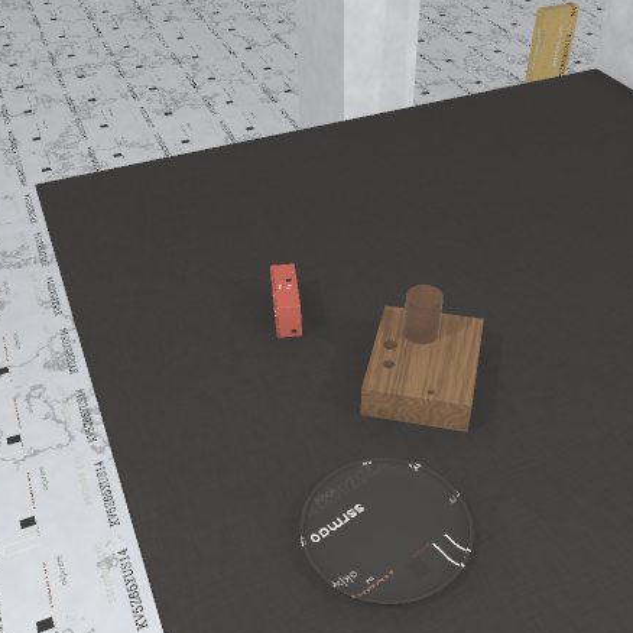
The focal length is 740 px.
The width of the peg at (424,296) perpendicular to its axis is 0.04 m.
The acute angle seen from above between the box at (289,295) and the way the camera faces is 5 deg.
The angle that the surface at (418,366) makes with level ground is 0 deg.
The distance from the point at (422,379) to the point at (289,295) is 0.18 m.
